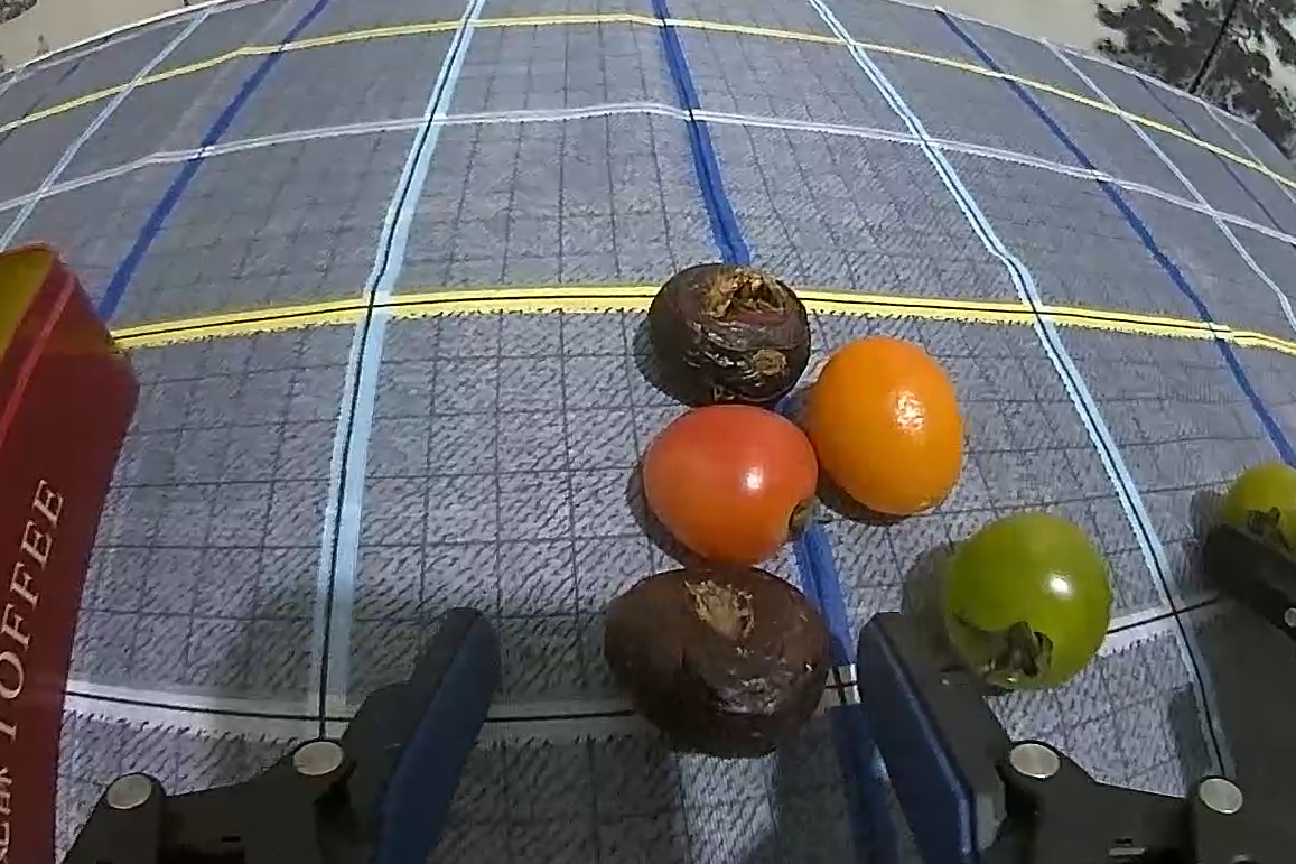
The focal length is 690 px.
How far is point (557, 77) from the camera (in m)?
0.264
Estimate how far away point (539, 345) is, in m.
0.173
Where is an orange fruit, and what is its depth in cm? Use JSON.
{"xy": [884, 423], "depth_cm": 13.5}
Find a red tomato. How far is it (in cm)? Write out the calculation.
Location: (727, 480)
Endpoints: (639, 477), (816, 491)
Apparent span = √((816 − 639)² + (491 − 477)²) = 178 px
Actual span ≈ 3.5 cm
Distance from the camera = focal length × actual span ÷ apparent span = 690 × 3.5 ÷ 178 = 13.6 cm
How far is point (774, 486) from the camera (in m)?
0.127
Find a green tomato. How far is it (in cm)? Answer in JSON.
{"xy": [1027, 598], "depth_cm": 11.2}
